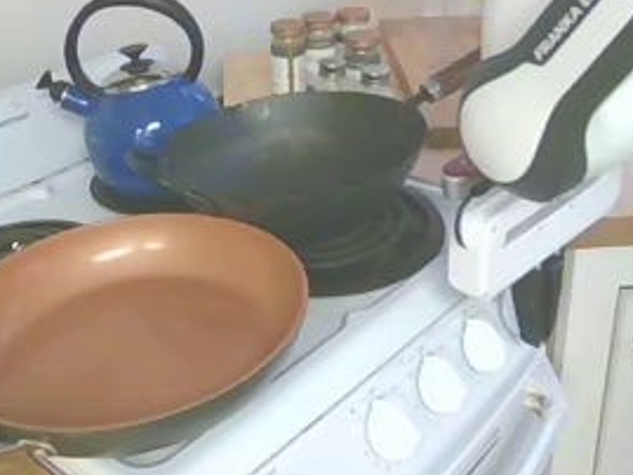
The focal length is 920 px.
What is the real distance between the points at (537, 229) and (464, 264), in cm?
7.5
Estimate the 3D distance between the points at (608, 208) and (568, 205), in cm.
6.6
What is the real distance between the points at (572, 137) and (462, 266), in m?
0.199
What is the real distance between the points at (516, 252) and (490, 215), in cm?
5.3
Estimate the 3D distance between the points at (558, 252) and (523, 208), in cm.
9.5
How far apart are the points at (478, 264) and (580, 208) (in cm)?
13.2
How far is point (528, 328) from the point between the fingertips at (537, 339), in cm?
2.1
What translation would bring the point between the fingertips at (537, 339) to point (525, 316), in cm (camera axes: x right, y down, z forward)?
-1.6, -2.5, -1.8
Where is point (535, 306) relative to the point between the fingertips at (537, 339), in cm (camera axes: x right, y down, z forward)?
-1.4, -3.6, -3.5
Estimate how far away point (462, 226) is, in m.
0.701
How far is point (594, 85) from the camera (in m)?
0.522
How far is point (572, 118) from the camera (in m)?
0.541
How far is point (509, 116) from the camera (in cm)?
57.1
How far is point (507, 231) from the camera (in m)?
0.718
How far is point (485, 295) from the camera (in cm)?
71.7
